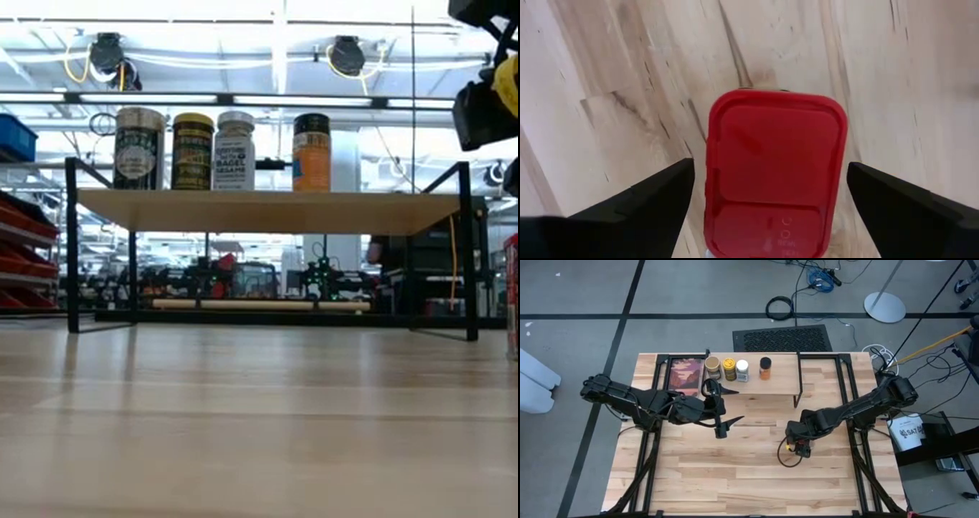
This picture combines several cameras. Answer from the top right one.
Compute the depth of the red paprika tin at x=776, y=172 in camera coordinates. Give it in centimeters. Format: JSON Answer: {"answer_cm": 8.0}
